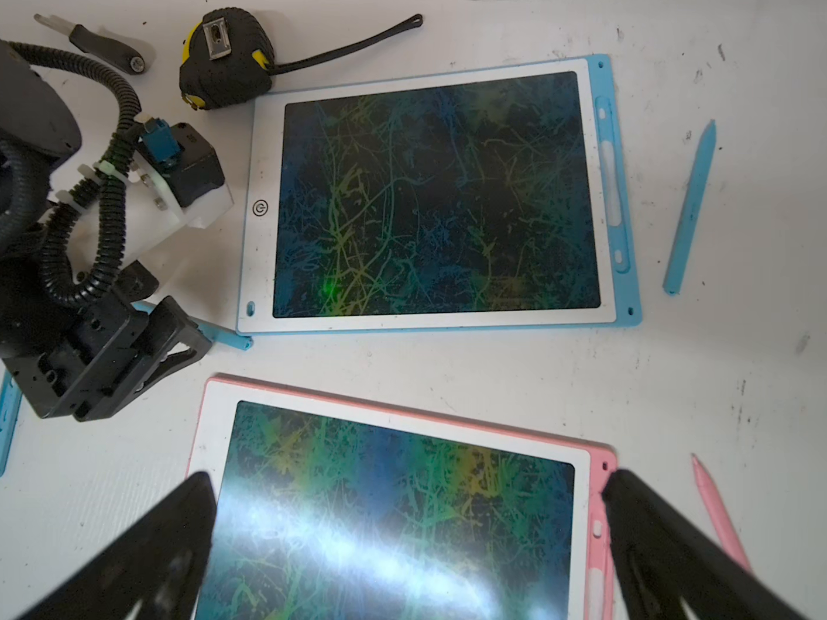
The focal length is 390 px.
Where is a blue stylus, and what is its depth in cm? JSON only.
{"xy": [698, 179], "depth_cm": 26.5}
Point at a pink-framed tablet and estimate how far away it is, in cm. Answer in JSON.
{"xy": [390, 515], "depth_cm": 25.1}
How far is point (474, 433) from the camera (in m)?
0.253
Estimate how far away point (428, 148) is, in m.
0.300
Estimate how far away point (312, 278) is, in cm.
29.2
